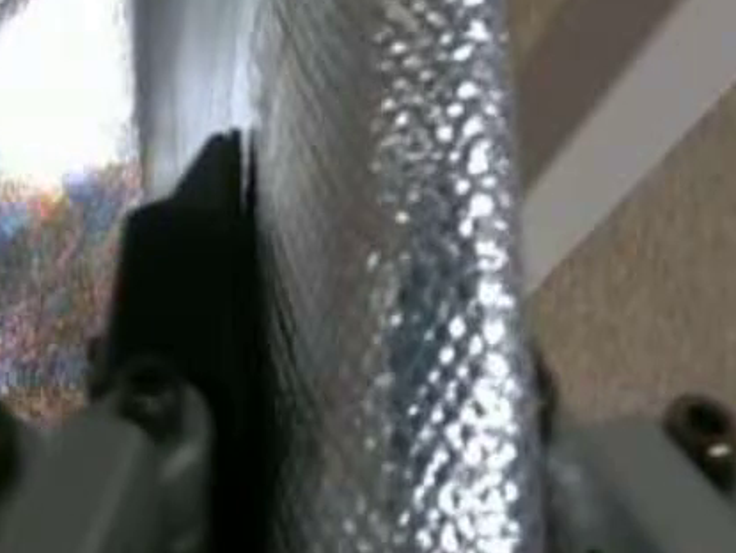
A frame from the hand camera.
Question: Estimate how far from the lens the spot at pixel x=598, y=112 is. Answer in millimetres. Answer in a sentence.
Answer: Along the camera's viewing axis, the spot at pixel x=598, y=112 is 219mm out.

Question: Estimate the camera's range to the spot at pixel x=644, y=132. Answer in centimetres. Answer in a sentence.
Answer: The spot at pixel x=644, y=132 is at a depth of 21.4cm.

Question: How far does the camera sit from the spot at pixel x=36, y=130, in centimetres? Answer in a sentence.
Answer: The spot at pixel x=36, y=130 has a depth from the camera of 29.6cm.

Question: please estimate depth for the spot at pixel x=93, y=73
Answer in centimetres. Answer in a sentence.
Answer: From where the picture was taken, the spot at pixel x=93, y=73 is about 30.6cm away.

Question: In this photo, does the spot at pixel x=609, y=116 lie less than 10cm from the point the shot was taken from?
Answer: no

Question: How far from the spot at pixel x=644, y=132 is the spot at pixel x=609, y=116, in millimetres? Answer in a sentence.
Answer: In the real scene, the spot at pixel x=609, y=116 and the spot at pixel x=644, y=132 are separated by 8mm, point to point.

